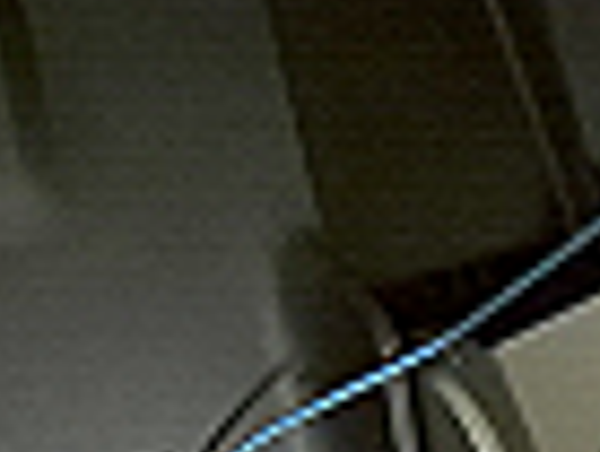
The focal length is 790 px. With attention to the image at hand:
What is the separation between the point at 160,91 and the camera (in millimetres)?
388

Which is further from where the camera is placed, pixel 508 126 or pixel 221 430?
pixel 508 126

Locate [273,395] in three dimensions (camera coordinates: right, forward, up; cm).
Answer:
(-1.3, 38.7, -8.1)

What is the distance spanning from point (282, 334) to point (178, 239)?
69 millimetres

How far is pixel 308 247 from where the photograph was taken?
401 millimetres

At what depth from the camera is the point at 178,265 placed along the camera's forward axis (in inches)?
15.06

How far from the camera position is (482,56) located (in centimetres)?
51.3

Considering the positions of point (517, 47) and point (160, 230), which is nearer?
point (160, 230)

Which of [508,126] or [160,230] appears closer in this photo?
[160,230]

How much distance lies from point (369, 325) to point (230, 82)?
0.14 m

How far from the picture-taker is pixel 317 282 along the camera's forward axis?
399 mm

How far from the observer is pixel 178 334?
37.9 cm

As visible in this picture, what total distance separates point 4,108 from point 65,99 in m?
0.03

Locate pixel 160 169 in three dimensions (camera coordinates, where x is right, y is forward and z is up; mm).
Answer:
(-68, 385, 28)

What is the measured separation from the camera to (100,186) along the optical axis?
1.233 feet

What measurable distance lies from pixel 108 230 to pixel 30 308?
1.95 inches

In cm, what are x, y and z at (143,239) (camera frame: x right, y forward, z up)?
(-7.5, 38.0, -0.6)

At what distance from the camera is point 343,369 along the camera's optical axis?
393 mm

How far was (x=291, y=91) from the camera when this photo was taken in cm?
45.4

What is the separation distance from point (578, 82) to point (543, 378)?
239mm

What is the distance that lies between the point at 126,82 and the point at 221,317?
4.88 inches
